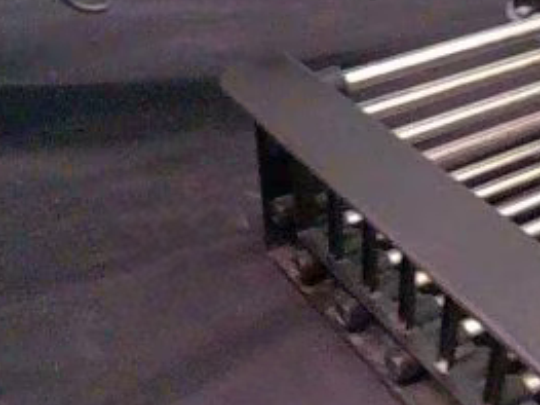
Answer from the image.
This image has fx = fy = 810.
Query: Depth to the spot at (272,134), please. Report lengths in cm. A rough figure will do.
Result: 26 cm.
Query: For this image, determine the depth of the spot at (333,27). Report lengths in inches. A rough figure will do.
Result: 22 in.
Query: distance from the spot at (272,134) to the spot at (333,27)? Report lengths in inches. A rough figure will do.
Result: 12 in.
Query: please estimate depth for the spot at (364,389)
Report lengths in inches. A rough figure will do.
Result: 11 in.
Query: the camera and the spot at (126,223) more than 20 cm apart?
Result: Yes.
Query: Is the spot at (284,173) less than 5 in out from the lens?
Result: No.
